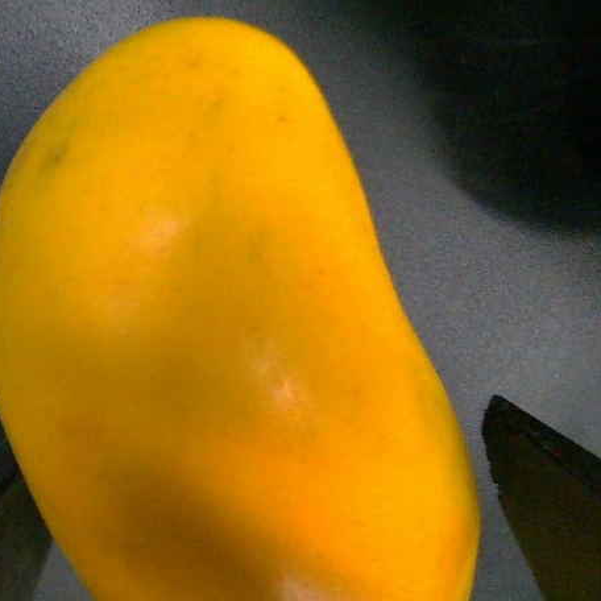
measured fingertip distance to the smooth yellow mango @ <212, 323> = 5 centimeters
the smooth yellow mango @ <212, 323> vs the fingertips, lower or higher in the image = higher
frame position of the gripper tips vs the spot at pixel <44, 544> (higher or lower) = higher
